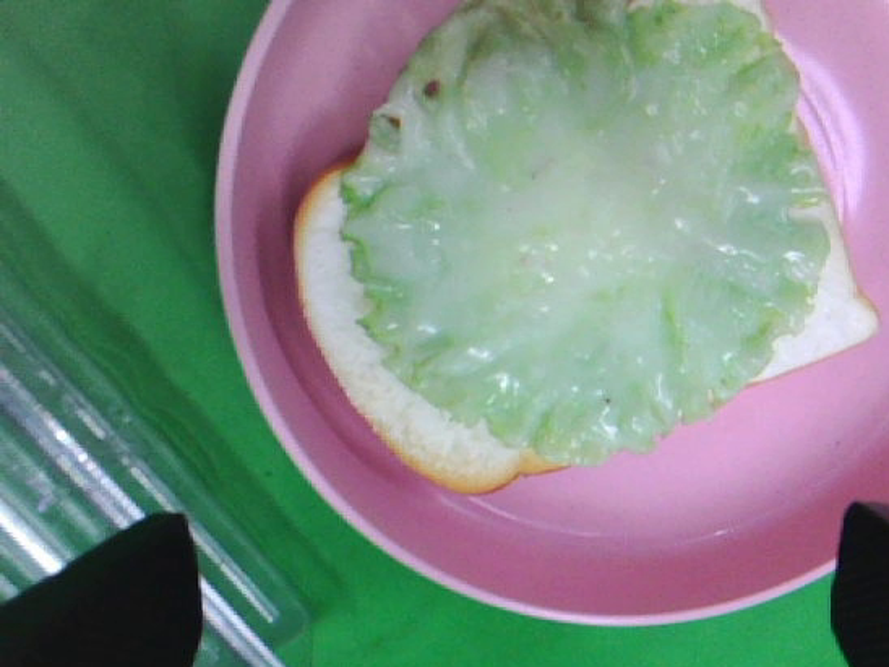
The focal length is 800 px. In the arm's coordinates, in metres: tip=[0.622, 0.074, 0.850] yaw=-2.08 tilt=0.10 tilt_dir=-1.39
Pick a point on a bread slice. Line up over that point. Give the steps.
Bread slice: at (463, 458)
Where the gripper would land: (483, 374)
Offset right in the picture: about -0.005 m
Offset up in the picture: about -0.024 m
Picture right, in the arm's axes = (cos(yaw), sin(yaw)) = (cos(-2.08), sin(-2.08)) = (-0.487, -0.873)
Picture up, in the arm's axes = (-sin(yaw), cos(yaw)) = (0.873, -0.487)
Move = offset right * picture right + offset up * picture up = -0.005 * (-0.487, -0.873) + (-0.024) * (0.873, -0.487) = (-0.019, 0.016) m
Target = tip + move = (0.622, 0.074) + (-0.019, 0.016) = (0.603, 0.090) m
Distance to move = sqrt((-0.019)^2 + 0.016^2) = 0.025 m
Lined up before moving (within 0.02 m)? 0.025 >= 0.02, so no
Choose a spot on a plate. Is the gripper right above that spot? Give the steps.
Plate: at (716, 523)
Where the gripper would land: (483, 374)
Offset right in the picture: about 0.072 m
Offset up in the picture: about -0.053 m
Picture right, in the arm's axes = (cos(yaw), sin(yaw)) = (cos(-2.08), sin(-2.08)) = (-0.487, -0.873)
Picture up, in the arm's axes = (-sin(yaw), cos(yaw)) = (0.873, -0.487)
Move = offset right * picture right + offset up * picture up = 0.072 * (-0.487, -0.873) + (-0.053) * (0.873, -0.487) = (-0.081, -0.037) m
Target = tip + move = (0.622, 0.074) + (-0.081, -0.037) = (0.541, 0.037) m
Distance to move = sqrt((-0.081)^2 + (-0.037)^2) = 0.089 m
Lined up (within 0.02 m)? 0.089 >= 0.02, so no
